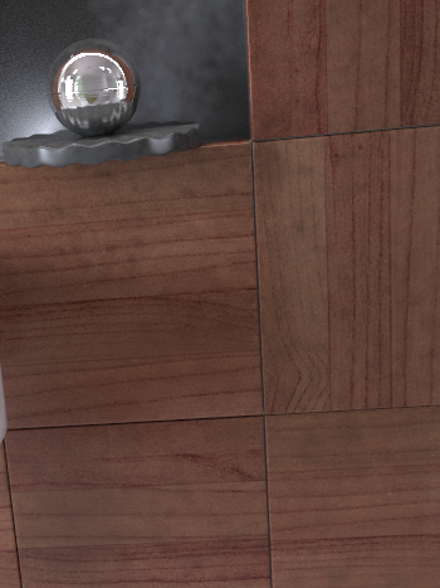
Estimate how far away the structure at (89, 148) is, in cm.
124.3
